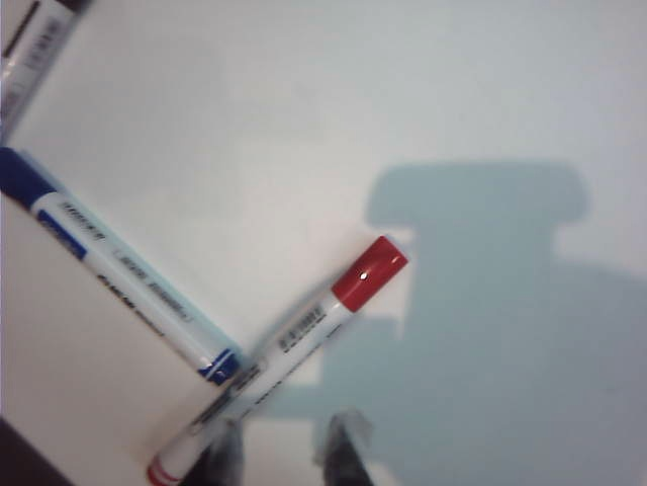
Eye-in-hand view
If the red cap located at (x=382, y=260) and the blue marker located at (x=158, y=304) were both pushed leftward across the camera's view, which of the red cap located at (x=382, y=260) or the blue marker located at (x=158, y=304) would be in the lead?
the blue marker
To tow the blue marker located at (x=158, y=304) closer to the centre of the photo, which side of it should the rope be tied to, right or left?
right
